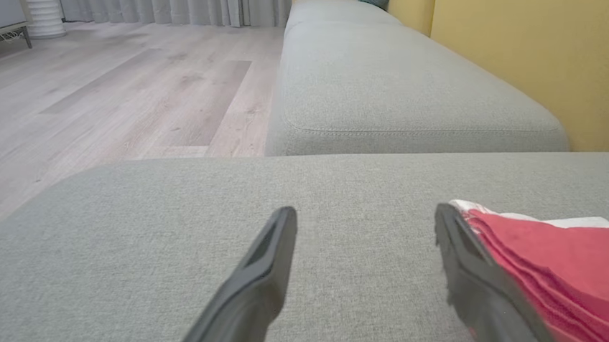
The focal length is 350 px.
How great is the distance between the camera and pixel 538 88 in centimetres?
73.3

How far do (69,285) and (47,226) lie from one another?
0.094 meters

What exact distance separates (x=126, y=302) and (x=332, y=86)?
20.99 inches

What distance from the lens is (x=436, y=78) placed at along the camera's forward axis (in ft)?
2.332

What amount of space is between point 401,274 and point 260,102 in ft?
5.036

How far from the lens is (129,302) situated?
23.8 cm

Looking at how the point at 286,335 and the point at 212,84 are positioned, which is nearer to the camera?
the point at 286,335

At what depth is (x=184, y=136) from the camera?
136.4 cm

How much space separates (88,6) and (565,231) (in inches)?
168.00

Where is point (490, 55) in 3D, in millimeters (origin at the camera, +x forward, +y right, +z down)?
(962, 538, -341)

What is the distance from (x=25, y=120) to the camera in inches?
59.18

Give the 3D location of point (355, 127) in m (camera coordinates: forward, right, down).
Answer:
(0.579, 0.084, -0.073)

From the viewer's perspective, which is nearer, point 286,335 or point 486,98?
point 286,335

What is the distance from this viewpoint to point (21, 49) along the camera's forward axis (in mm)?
2586

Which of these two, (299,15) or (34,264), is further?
(299,15)

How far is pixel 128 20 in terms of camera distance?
11.846 ft

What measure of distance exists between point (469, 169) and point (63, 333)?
0.373 meters

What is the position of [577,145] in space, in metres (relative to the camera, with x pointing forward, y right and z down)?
(0.616, 0.539, -0.052)

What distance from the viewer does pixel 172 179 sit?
15.06 inches

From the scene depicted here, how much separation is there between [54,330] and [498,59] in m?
1.058

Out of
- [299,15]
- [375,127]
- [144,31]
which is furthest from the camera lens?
[144,31]

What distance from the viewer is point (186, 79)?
197.6cm

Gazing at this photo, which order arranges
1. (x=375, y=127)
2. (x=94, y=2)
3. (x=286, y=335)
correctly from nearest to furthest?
1. (x=286, y=335)
2. (x=375, y=127)
3. (x=94, y=2)
